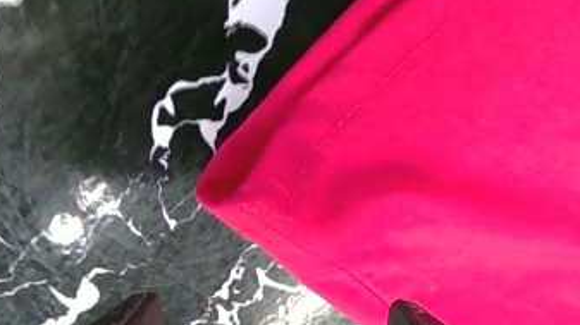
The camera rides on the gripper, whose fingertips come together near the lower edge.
How much more forward travel do the fingers need to be level with the pink cloth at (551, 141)? Use centimetres. Just the number.
5.7
Could you work out how far sideways the hand has to go to line up with the pink cloth? Use centimetres. Just the number. Positive means right.
+7.6
